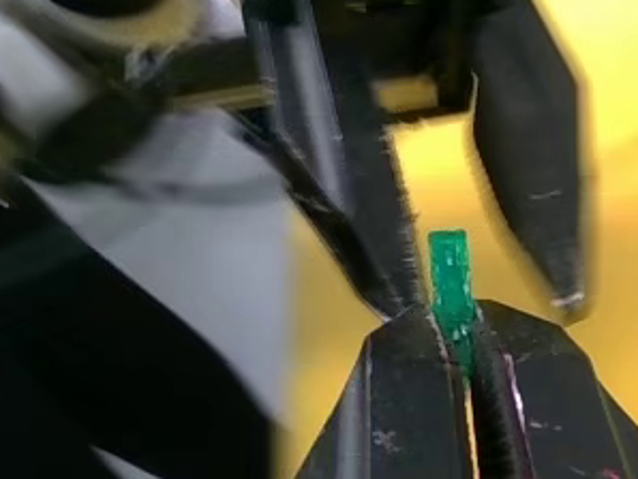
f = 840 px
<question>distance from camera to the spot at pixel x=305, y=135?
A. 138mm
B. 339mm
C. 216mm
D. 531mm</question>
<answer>A.</answer>
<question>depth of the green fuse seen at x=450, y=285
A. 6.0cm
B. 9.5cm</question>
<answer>B.</answer>
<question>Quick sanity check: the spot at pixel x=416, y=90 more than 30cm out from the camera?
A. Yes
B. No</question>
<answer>B.</answer>
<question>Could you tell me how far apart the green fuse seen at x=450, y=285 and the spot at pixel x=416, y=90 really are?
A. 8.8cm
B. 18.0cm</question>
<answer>A.</answer>
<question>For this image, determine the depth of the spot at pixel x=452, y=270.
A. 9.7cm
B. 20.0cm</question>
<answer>A.</answer>
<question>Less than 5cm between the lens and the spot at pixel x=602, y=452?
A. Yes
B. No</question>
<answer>B.</answer>
